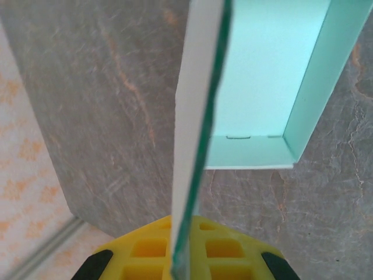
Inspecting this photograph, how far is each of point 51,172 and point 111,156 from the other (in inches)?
10.03

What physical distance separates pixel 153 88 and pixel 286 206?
23.5 cm

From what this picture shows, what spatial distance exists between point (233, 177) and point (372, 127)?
16.4 centimetres

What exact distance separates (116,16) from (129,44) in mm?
35

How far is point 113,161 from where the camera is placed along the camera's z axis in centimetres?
43.9

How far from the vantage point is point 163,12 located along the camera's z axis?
25.1 centimetres

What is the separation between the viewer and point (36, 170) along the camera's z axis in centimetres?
54.2

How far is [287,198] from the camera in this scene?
0.292 m

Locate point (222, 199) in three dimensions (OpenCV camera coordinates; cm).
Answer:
(5.9, 8.9, 35.0)

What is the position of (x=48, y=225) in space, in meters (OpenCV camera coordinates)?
(-0.371, 0.233, 0.623)

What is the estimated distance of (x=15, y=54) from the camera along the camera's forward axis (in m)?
0.419

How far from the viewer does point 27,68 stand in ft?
1.392

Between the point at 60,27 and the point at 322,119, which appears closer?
the point at 322,119

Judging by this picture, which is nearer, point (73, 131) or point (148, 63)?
point (148, 63)

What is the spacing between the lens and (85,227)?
680 millimetres

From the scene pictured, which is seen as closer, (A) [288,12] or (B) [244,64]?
(A) [288,12]

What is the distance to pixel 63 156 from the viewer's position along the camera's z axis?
525mm
